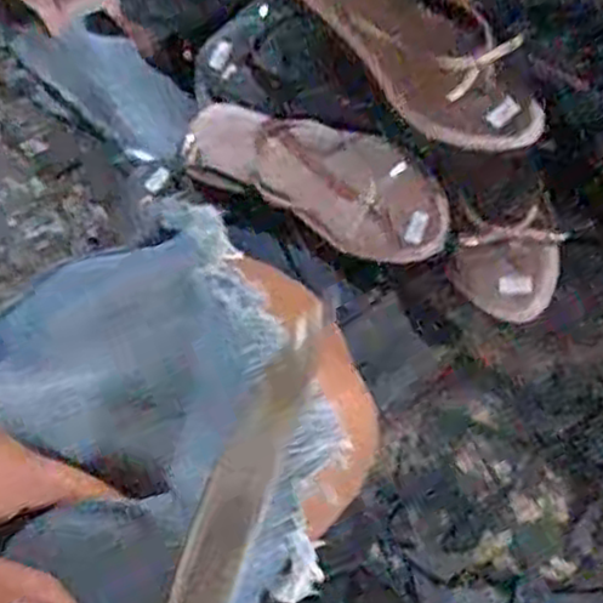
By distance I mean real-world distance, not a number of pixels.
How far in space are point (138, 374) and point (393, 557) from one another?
416 millimetres

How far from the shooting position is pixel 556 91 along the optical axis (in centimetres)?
65.0

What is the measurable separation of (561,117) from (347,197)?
6.60 inches

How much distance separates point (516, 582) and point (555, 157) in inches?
12.37

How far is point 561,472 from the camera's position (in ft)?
2.14

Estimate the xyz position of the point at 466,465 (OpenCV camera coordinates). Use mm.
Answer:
(126, 125, 656)

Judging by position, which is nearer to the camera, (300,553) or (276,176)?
(300,553)

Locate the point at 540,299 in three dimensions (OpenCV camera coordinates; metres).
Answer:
(0.184, -0.002, 0.671)

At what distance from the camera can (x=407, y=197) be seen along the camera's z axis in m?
0.67

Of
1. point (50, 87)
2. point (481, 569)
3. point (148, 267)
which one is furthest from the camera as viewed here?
point (50, 87)

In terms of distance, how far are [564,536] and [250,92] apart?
0.44m

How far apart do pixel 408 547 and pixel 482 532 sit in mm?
56

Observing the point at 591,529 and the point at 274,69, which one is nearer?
the point at 591,529

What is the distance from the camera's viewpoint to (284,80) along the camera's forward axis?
0.75 meters

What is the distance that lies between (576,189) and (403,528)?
11.17 inches

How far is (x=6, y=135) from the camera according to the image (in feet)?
2.67

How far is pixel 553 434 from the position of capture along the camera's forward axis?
0.67 m

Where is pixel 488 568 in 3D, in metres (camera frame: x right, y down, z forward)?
(0.135, 0.192, 0.613)

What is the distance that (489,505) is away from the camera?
0.64 metres

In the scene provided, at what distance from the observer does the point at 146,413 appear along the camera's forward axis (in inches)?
9.60

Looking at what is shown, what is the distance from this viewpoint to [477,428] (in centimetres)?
67.1

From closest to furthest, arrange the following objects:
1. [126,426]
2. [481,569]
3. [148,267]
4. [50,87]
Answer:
[126,426], [148,267], [481,569], [50,87]

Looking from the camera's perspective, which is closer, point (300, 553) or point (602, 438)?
point (300, 553)
